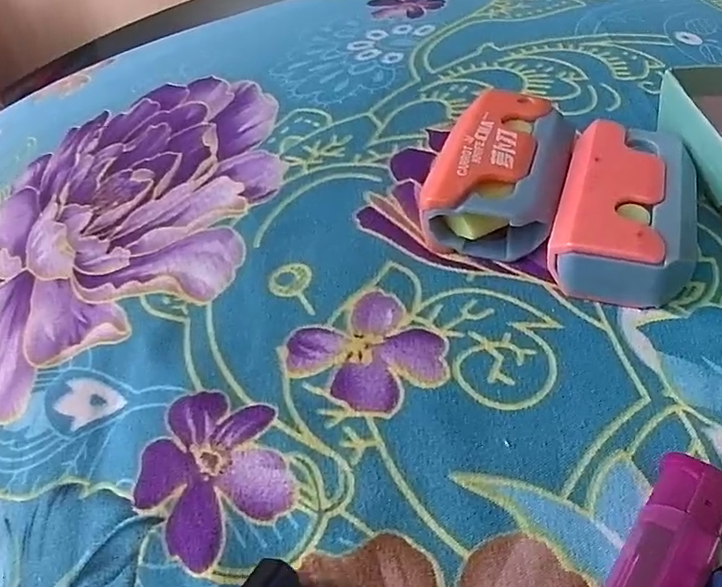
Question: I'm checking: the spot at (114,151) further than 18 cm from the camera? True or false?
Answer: true

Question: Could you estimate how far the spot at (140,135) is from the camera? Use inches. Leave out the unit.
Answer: 11.0

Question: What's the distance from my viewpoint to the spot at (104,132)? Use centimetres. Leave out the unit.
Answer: 29.9

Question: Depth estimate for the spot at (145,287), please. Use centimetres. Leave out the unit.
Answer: 19.3

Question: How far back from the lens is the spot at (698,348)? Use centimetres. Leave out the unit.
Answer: 13.2

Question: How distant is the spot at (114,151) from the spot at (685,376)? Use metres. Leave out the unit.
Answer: 0.280

